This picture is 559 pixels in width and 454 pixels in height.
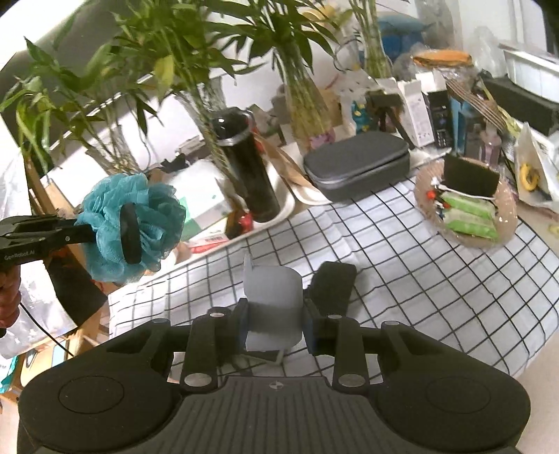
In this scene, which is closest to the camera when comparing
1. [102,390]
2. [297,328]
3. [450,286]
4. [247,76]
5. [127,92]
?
[102,390]

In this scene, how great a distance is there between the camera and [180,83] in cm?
44.6

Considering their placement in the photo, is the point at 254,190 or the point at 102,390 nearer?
the point at 102,390

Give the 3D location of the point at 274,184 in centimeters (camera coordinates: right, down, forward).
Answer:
(-0.6, -14.1, 63.1)

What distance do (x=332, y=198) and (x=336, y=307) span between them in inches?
9.41

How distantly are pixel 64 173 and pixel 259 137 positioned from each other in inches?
44.62

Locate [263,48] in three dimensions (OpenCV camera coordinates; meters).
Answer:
(-0.029, -0.418, 0.451)

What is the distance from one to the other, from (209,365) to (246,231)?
1.609 feet

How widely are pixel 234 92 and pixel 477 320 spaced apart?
1065 millimetres

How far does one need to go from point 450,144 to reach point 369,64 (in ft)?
0.99

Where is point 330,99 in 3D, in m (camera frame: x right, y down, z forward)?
(0.173, -0.463, 0.742)

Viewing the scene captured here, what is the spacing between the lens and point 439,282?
340mm

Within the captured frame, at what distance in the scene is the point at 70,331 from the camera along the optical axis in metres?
0.53

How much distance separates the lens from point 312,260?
0.45 meters

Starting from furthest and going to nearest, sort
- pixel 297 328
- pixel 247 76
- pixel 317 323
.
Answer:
pixel 247 76, pixel 297 328, pixel 317 323

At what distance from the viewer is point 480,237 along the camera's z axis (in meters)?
0.34

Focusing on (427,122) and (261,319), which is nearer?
(261,319)

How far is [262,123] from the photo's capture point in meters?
0.87

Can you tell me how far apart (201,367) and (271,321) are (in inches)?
2.48

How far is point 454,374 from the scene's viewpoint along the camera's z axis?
0.164ft

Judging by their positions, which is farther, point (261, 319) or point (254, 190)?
point (254, 190)

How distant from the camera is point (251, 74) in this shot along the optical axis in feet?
2.98

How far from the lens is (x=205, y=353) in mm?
70
